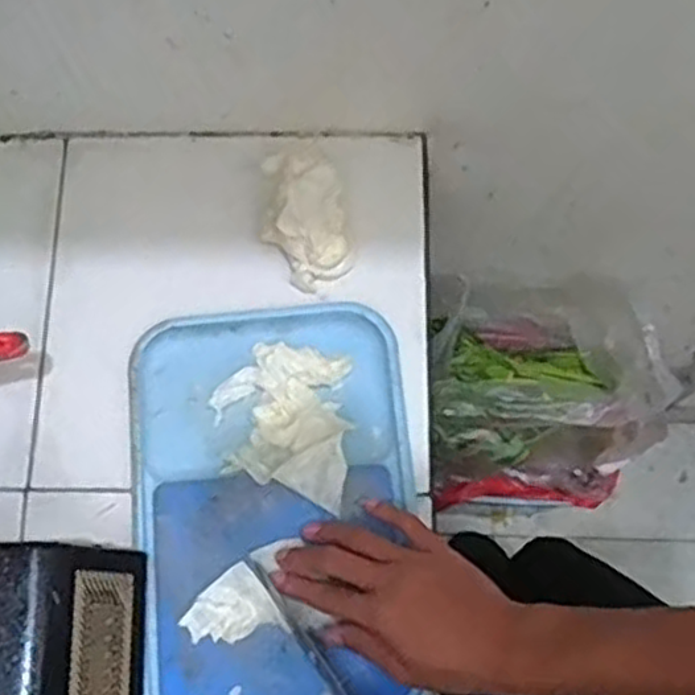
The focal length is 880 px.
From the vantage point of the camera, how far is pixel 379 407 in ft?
2.124

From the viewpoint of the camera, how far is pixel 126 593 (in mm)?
563

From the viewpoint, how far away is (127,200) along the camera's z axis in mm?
703

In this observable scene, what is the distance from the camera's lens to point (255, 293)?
2.257ft

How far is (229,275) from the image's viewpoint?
69.1 centimetres

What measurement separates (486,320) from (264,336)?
1.597ft

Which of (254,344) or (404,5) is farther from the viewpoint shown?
(254,344)

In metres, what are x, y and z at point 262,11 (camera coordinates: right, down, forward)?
(-0.057, -0.224, 0.588)

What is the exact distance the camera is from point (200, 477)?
2.090 feet

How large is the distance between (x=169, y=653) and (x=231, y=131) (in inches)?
16.00

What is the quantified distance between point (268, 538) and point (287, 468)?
50 millimetres

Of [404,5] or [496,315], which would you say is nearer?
[404,5]

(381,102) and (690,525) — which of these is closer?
(381,102)

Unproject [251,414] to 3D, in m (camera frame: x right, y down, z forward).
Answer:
(-0.071, 0.049, 0.640)

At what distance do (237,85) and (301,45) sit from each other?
6.6 cm

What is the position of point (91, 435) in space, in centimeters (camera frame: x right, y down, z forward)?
(-19.4, 6.7, 65.4)

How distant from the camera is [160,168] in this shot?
710 millimetres

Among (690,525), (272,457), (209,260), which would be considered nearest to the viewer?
(272,457)

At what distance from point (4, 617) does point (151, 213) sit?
13.23 inches

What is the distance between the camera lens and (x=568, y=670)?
19.24 inches

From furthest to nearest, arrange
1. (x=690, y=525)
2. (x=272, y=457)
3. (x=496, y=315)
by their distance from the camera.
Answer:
(x=690, y=525) > (x=496, y=315) > (x=272, y=457)

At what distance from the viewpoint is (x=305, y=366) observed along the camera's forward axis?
0.646 metres

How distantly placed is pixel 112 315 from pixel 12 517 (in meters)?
0.171
